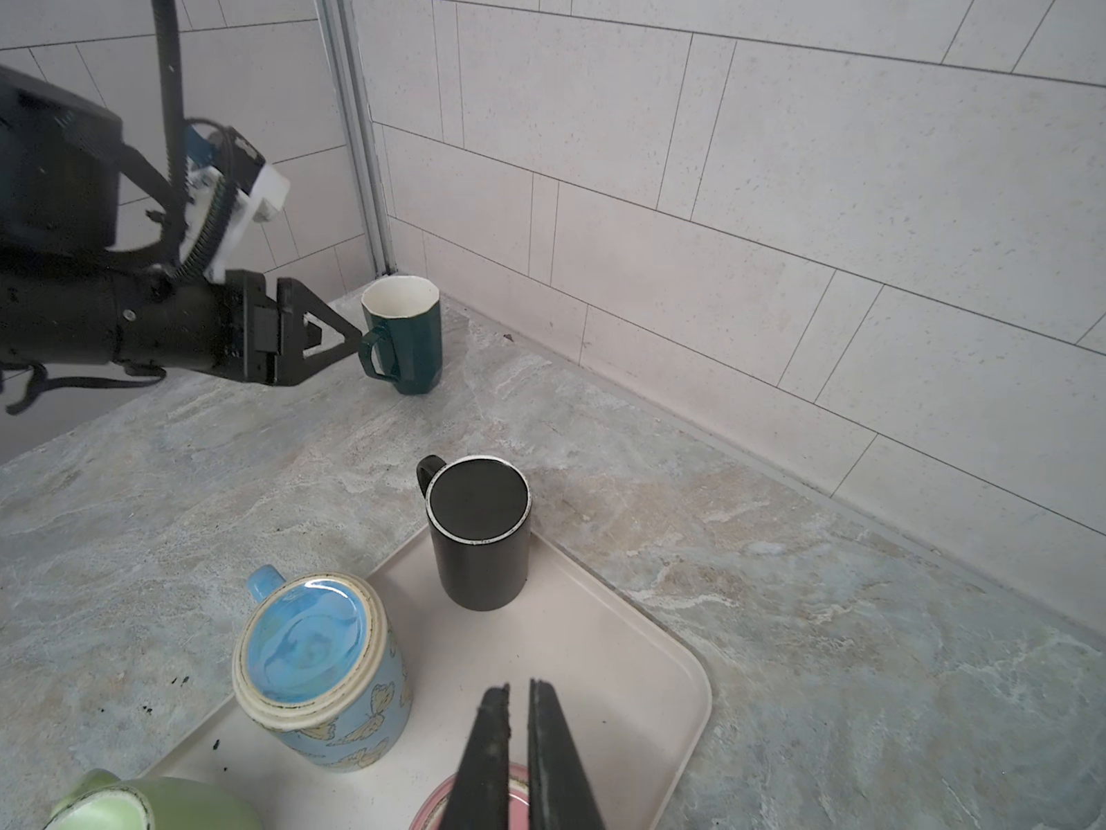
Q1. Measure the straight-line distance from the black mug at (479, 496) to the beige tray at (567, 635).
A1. 0.132 metres.

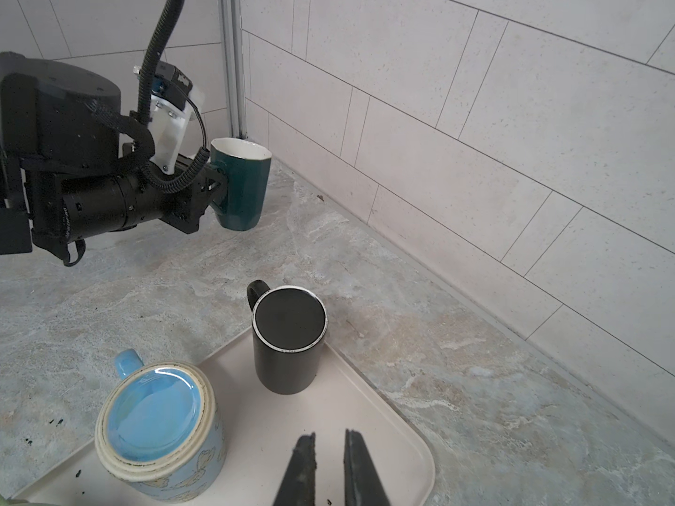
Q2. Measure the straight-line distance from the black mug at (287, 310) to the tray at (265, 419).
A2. 0.121 metres.

